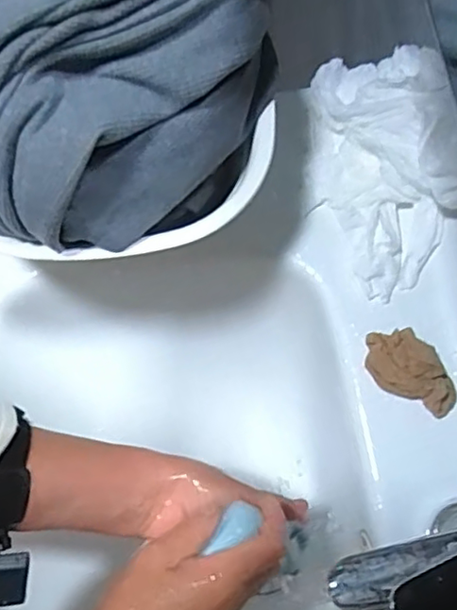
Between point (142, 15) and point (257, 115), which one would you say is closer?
point (142, 15)

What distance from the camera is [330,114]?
20.78 inches

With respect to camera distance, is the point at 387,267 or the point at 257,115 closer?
the point at 257,115

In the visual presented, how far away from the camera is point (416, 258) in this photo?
491 mm

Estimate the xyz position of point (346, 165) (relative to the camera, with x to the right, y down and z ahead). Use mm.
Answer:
(100, -117, 520)

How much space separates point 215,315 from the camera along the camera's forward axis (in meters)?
0.534

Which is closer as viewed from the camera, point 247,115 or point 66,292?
point 247,115

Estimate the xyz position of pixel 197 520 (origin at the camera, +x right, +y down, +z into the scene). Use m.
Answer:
(-0.021, 0.145, 0.407)

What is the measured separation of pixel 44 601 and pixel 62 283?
252 millimetres

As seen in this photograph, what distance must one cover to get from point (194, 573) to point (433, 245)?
1.006 feet

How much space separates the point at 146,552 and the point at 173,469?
6.7 centimetres

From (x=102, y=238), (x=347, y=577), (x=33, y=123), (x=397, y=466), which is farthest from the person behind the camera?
(x=397, y=466)

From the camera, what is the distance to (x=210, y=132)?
40.0 centimetres

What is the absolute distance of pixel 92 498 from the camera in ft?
1.293

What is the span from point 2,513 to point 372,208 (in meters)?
0.353

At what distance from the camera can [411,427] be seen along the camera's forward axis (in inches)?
18.24

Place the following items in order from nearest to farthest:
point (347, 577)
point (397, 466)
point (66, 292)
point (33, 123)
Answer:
1. point (347, 577)
2. point (33, 123)
3. point (397, 466)
4. point (66, 292)

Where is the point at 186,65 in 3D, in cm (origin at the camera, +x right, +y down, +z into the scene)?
(-2.5, -14.2, 37.5)

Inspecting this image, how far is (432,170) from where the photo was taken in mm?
471

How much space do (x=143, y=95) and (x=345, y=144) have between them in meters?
0.213

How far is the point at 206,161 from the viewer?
16.07 inches

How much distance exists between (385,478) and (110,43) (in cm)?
35.2

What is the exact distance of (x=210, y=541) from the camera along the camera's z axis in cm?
38.9
